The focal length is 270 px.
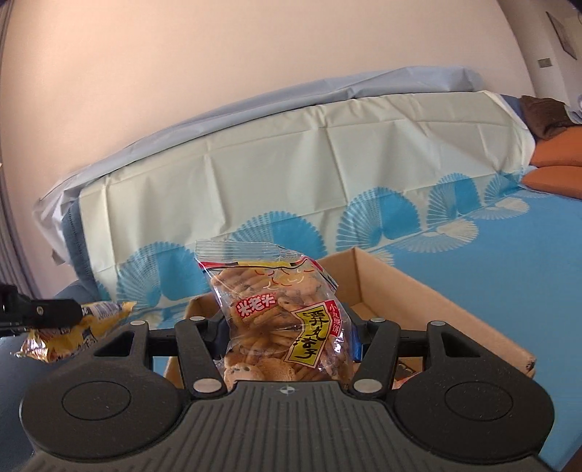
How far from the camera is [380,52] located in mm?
806

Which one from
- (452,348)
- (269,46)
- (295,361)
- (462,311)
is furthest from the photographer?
(269,46)

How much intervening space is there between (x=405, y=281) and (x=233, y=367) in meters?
0.25

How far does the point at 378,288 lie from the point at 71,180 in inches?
33.47

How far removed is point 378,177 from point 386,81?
379 millimetres

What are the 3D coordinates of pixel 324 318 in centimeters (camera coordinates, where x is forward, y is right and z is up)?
(11.0, 1.5, -3.2)

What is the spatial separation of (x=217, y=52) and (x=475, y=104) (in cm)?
97.5

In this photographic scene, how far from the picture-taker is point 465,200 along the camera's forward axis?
0.74 m

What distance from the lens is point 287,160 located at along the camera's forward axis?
66.9cm

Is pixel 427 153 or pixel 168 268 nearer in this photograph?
pixel 168 268

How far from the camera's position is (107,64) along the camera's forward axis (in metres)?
0.64

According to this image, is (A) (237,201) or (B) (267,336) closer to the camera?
(B) (267,336)

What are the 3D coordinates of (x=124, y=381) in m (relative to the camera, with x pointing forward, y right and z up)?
(0.052, -0.040, -0.034)

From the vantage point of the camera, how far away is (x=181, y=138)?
638mm

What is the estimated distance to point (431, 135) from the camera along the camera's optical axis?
71.9 centimetres

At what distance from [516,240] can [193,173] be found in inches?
32.37

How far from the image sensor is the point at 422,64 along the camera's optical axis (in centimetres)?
83.8

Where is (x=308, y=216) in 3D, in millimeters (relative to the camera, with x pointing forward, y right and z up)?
(676, 51, 68)

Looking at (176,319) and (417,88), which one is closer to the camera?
(176,319)

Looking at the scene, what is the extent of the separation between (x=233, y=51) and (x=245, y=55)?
0.151ft

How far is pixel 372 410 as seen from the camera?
0.155 ft

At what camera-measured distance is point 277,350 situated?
101mm

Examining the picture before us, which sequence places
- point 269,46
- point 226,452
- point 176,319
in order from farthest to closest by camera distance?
point 269,46 > point 176,319 > point 226,452
